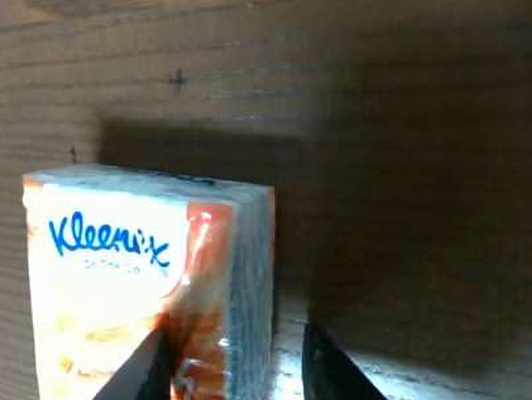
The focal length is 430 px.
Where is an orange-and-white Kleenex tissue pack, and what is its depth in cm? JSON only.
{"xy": [151, 241], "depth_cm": 8.3}
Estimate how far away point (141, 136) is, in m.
0.110
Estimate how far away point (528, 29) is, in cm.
7.7
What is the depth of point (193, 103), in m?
0.103
